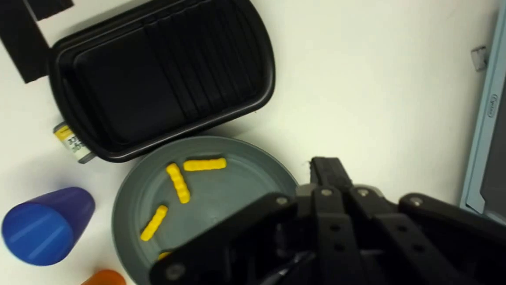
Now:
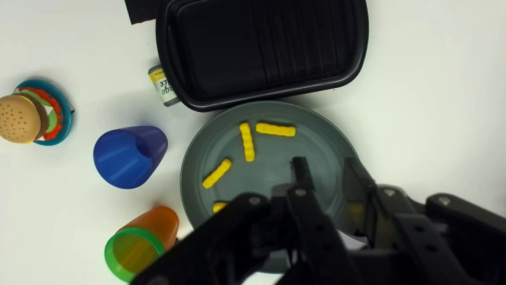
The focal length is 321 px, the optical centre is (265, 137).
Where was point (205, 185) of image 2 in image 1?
[143, 237]
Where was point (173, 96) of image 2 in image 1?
[87, 152]
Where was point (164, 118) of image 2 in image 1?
[84, 176]
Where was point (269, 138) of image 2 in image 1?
[201, 175]
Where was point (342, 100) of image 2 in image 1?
[264, 121]
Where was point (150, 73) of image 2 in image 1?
[55, 132]
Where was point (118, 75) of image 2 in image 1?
[22, 140]
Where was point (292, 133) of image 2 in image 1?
[223, 165]
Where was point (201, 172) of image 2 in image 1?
[136, 224]
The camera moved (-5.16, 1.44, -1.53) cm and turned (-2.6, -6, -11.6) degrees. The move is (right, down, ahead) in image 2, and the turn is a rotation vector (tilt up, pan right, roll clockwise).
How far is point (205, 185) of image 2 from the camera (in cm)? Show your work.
Same point in image 1: (143, 237)
Lens distortion: small
With the camera's turn undone = (143, 237) rotated by (2.6, 6, 11.6) degrees = (166, 196)
Shift in x = 166 - 205 = -39 px
Pixels from centre = 166 - 265 = -99 px
Depth = (focal length * move right - pixels from centre * move ahead) / shift = (321 * (-5.16) - (-99) * (-1.53)) / (-39) = (-1656.36 - 151.47) / (-39) = -1807.83 / (-39) = 46.4 cm
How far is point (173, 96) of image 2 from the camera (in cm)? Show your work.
Same point in image 1: (87, 152)
Lens distortion: small
With the camera's turn undone = (87, 152) rotated by (2.6, 6, 11.6) degrees = (130, 106)
Shift in x = 130 - 173 = -43 px
Pixels from centre = 130 - 265 = -135 px
Depth = (focal length * move right - pixels from centre * move ahead) / shift = (321 * (-5.16) - (-135) * (-1.53)) / (-43) = (-1656.36 - 206.55) / (-43) = -1862.91 / (-43) = 43.3 cm
